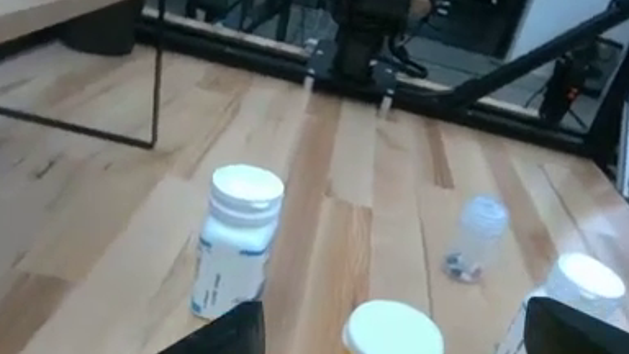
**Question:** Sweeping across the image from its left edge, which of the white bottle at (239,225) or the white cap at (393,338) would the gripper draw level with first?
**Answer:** The white bottle.

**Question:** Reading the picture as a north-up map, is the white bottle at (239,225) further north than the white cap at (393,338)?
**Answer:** Yes.

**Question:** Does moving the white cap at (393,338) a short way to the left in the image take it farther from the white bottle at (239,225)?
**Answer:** No.

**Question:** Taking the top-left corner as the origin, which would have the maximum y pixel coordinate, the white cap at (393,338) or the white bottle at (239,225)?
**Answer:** The white cap.

